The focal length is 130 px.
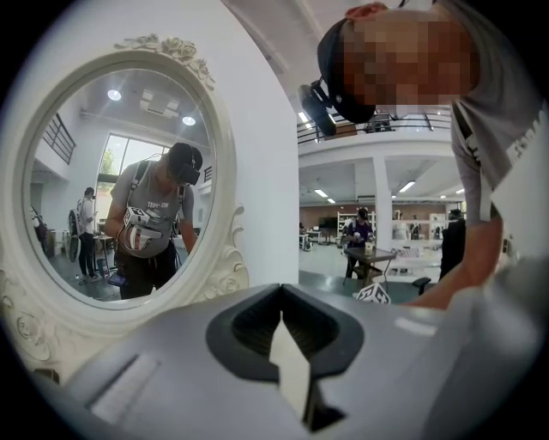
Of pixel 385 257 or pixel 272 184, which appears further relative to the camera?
pixel 385 257

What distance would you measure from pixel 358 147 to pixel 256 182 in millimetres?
2771

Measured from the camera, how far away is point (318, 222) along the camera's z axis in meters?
5.556

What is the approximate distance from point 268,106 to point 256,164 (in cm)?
38.7

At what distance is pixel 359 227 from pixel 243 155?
270.4cm

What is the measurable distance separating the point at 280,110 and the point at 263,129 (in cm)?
34.3

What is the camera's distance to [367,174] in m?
2.863

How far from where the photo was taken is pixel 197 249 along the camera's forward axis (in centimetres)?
28.4

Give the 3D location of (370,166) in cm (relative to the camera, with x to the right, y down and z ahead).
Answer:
(210.1, -120.0, 240.4)

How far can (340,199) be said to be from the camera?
527.7 cm

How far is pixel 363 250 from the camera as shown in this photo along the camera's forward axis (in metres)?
2.023

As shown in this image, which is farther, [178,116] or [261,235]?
[261,235]

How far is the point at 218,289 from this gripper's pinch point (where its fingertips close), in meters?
0.290

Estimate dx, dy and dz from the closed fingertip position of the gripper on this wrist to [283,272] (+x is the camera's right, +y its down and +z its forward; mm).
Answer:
(32, 241, 576)

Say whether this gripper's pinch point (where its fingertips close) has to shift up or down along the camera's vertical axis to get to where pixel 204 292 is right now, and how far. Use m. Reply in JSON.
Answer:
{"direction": "down", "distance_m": 0.133}

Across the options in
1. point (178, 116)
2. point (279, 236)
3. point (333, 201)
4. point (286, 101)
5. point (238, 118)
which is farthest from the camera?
point (333, 201)

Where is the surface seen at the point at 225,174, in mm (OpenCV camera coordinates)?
(-139, -123, 330)

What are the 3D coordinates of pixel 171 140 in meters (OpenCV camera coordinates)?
(-0.249, -0.190, 0.230)

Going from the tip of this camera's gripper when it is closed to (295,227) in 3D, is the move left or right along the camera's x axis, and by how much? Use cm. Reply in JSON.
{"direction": "right", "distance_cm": 12.2}

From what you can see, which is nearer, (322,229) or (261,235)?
(261,235)

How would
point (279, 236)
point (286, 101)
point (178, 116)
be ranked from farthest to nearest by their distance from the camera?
point (286, 101) > point (279, 236) > point (178, 116)

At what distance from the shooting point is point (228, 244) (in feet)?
1.131

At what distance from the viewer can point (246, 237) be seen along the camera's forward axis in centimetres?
41.9

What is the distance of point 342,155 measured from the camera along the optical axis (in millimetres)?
2351

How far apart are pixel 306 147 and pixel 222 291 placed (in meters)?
3.125

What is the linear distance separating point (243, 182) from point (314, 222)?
5.545 meters

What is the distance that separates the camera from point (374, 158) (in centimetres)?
200.0
